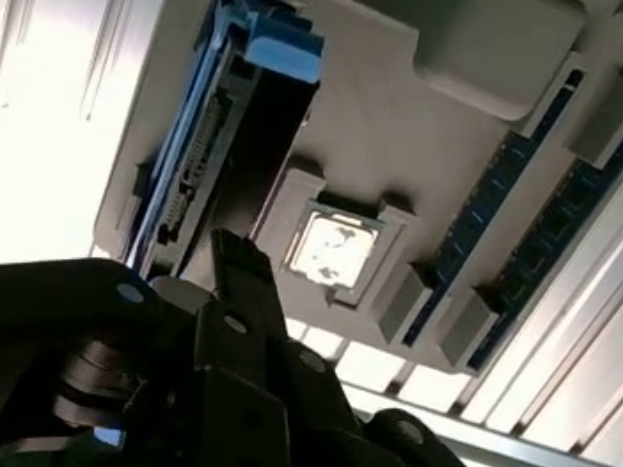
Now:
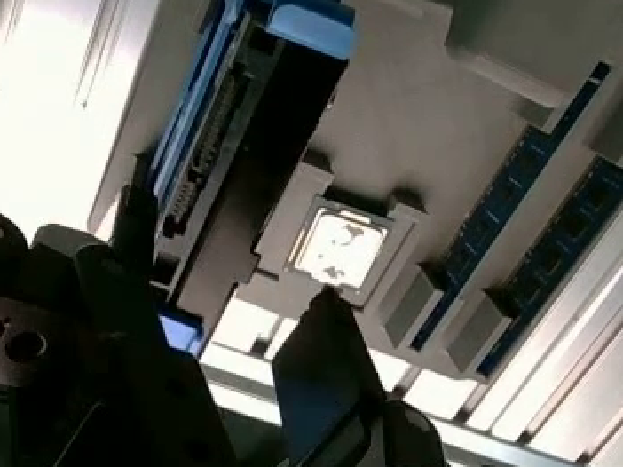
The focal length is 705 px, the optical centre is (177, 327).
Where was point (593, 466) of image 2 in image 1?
[586, 455]
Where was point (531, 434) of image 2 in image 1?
[525, 425]
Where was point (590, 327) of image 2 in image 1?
[578, 320]
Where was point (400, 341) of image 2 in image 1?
[392, 337]
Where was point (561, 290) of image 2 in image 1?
[548, 285]
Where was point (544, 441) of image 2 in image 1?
[537, 432]
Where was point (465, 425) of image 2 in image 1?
[460, 417]
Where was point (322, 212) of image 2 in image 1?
[315, 215]
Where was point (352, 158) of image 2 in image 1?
[342, 164]
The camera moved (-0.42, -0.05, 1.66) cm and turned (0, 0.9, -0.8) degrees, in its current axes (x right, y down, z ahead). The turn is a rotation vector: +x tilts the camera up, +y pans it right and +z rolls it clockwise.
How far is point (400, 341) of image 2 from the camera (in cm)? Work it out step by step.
In image 1: (392, 337)
Lens distortion: small
Corrected for the turn = (392, 337) rotated by (0, -0.9, 0.8) degrees = (380, 340)
Disparity in x = 380 − 400 = -20 px
Pixels from centre = 380 − 177 = 203 px
Depth = (focal length × move right − pixels from centre × move ahead) / disparity = (705 × (-0.42) − 203 × 1.66) / (-20) = (-296.1 − 336.98) / (-20) = -633.08 / (-20) = 31.7 cm
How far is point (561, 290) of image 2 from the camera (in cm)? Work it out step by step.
In image 1: (548, 285)
Lens distortion: small
Corrected for the turn = (548, 285) rotated by (0, -0.9, 0.8) degrees = (535, 290)
Disparity in x = 535 − 561 = -26 px
Pixels from centre = 535 − 177 = 358 px
Depth = (focal length × move right − pixels from centre × move ahead) / disparity = (705 × (-0.42) − 358 × 1.66) / (-26) = (-296.1 − 594.28) / (-26) = -890.38 / (-26) = 34.2 cm
